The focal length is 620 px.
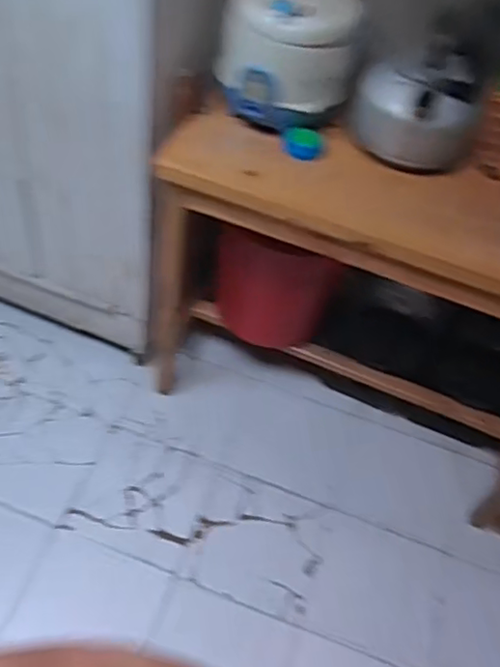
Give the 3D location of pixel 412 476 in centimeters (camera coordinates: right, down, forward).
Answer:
(45.4, 40.0, 175.3)

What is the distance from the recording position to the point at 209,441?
5.444 ft

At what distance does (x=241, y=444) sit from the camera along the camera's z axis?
1.702 m

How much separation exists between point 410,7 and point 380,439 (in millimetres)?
1072

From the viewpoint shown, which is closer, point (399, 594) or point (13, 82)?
point (13, 82)

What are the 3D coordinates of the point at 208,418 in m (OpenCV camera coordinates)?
(-0.116, 0.233, 1.690)

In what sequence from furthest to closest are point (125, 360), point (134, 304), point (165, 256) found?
point (125, 360)
point (134, 304)
point (165, 256)

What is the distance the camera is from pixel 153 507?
1.543 m

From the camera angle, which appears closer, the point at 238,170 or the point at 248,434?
the point at 238,170

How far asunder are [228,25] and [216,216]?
0.357 m

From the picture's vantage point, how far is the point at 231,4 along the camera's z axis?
1.168 metres

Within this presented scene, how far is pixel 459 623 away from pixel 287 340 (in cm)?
81.3

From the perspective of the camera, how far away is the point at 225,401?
5.617 feet

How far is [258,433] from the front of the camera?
171.9 centimetres

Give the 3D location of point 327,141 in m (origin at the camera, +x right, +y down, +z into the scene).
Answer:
(0.149, -0.370, 1.215)

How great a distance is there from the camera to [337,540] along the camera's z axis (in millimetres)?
1533

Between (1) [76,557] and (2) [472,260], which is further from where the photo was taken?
(1) [76,557]

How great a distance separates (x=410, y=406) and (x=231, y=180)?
0.896m

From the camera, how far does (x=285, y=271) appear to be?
1.594 meters

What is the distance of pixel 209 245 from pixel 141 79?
1.763ft

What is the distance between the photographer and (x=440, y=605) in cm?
150.3

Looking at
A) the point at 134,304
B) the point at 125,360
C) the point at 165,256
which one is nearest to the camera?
the point at 165,256

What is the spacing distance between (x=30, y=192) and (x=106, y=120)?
31.6 centimetres
